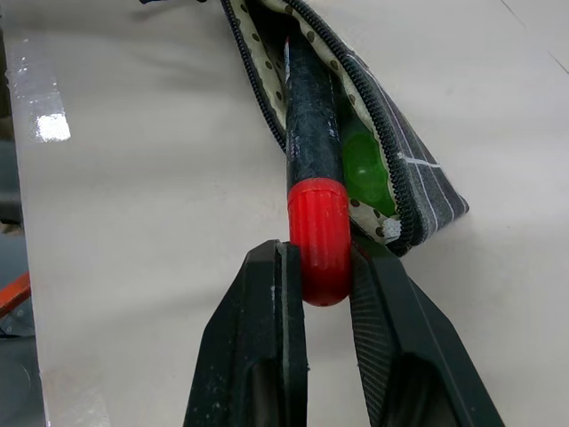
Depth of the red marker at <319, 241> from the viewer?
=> 9.1 cm
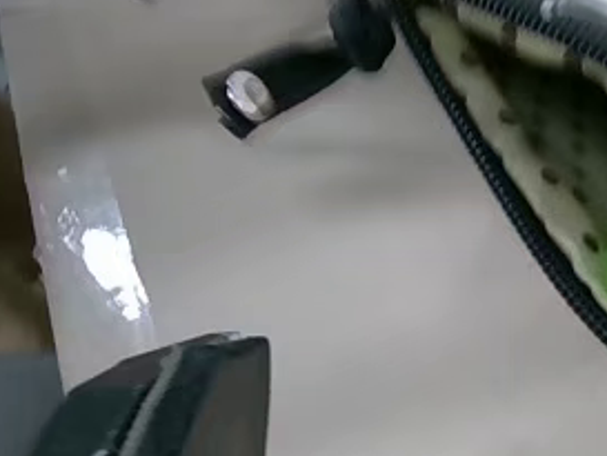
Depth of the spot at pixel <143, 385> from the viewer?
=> 7.8 cm
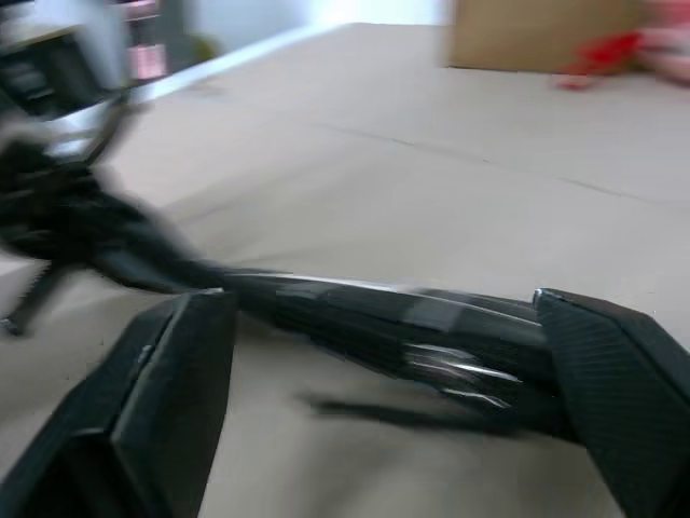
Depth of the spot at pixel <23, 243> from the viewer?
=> 19.8 cm
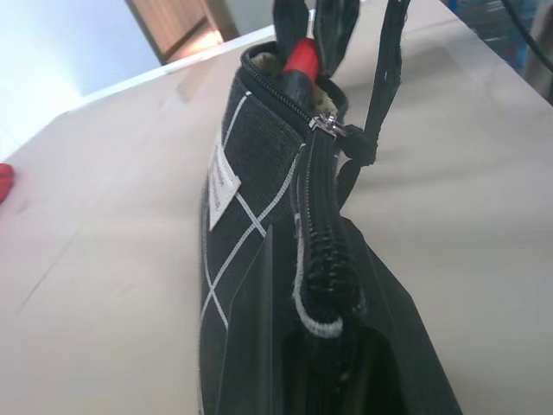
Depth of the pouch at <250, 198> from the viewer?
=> 12.8 cm
